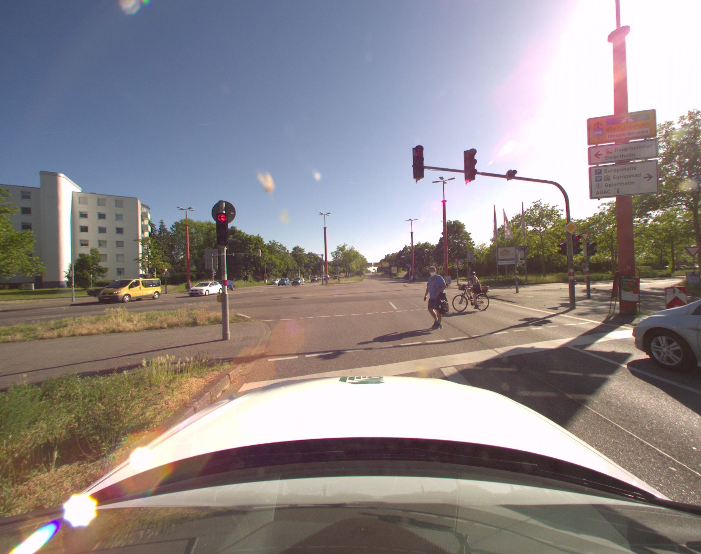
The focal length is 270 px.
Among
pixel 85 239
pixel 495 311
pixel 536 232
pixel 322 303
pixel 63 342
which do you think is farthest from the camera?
pixel 85 239

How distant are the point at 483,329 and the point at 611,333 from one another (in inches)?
114

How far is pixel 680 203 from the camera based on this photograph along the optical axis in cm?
2398

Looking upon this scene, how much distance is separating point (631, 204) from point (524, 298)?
21864 millimetres

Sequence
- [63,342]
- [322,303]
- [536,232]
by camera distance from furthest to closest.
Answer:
[536,232] → [322,303] → [63,342]

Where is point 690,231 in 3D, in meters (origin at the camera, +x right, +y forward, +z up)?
(28.73, 21.91, 3.79)

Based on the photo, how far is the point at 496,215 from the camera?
34.0 meters

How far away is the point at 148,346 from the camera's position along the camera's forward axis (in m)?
6.58

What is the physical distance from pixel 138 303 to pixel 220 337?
63.4 feet

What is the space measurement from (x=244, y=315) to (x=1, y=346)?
20.6 ft

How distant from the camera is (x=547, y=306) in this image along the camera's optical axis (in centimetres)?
1218

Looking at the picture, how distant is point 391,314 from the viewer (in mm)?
10858

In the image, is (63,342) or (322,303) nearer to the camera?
(63,342)

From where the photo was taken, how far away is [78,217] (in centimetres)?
5387

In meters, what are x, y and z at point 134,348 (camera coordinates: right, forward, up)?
(-5.04, 6.44, -1.64)

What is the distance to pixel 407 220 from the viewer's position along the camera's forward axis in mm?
55008

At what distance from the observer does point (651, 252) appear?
70201mm

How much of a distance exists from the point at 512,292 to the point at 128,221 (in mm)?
70546

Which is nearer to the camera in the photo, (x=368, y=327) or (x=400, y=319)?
(x=368, y=327)

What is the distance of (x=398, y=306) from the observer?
43.4ft

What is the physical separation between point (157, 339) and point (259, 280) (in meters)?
72.7

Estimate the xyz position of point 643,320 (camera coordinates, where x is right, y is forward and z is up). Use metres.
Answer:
(5.06, 4.51, -0.74)

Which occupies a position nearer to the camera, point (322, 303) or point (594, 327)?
point (594, 327)
